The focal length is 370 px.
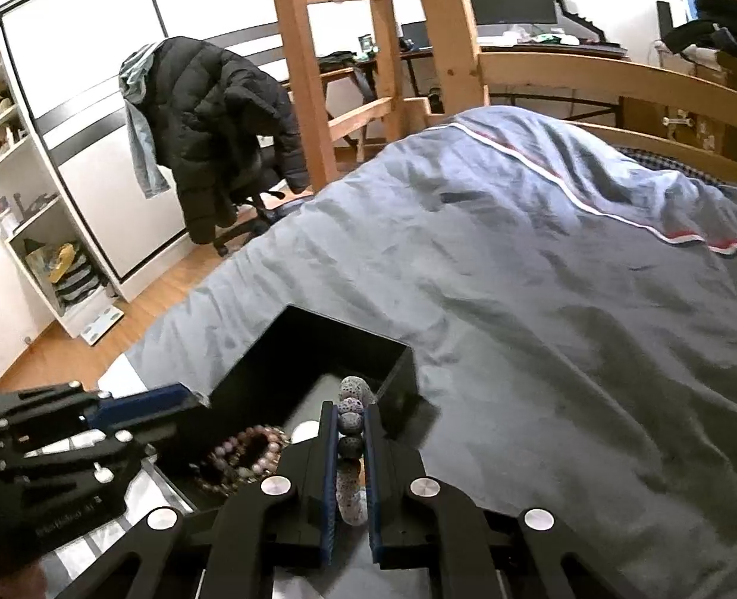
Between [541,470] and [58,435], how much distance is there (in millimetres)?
295

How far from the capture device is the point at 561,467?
0.208m

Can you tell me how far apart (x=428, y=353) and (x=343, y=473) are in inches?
7.97

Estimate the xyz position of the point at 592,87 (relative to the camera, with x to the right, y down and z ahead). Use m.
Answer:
(0.429, -0.413, 0.520)

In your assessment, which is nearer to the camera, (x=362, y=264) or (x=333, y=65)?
(x=362, y=264)

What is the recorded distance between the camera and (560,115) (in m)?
1.556

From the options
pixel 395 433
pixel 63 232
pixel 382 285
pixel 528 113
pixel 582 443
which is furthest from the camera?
pixel 63 232

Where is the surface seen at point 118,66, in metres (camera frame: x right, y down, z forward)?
(-1.309, -1.298, 1.329)

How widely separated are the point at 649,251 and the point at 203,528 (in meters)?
0.446

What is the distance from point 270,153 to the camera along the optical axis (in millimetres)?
1379

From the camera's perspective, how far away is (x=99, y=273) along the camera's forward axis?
1.734 meters

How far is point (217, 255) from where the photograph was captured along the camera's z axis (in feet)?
6.044

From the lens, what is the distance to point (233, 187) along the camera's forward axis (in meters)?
1.364

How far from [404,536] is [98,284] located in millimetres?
2316

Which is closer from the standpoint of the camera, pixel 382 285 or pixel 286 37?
pixel 382 285

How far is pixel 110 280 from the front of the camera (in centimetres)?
169.2

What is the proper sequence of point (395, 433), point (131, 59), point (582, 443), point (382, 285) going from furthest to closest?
point (131, 59) > point (382, 285) > point (395, 433) > point (582, 443)

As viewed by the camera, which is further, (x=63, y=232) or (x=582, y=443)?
(x=63, y=232)

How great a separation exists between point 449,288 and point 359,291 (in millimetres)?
85

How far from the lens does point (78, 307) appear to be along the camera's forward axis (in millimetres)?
1618

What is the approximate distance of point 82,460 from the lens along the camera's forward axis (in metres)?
0.100

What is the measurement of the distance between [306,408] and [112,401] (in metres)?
0.179

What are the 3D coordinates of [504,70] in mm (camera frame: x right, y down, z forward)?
(281, -473, 609)
